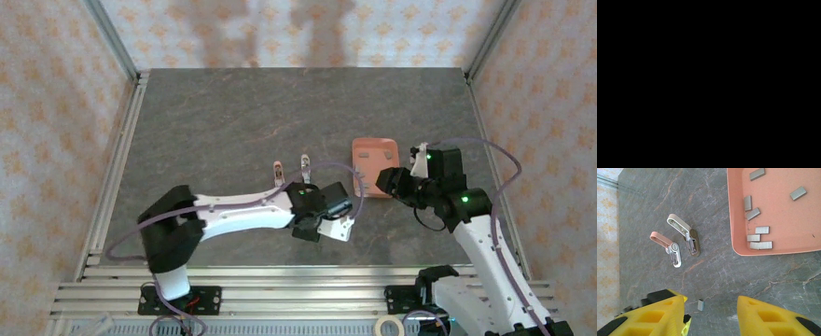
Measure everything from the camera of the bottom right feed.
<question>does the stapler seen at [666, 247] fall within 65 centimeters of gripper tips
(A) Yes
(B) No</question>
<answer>(A)</answer>
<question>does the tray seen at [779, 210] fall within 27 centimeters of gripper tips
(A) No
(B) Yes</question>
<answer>(B)</answer>
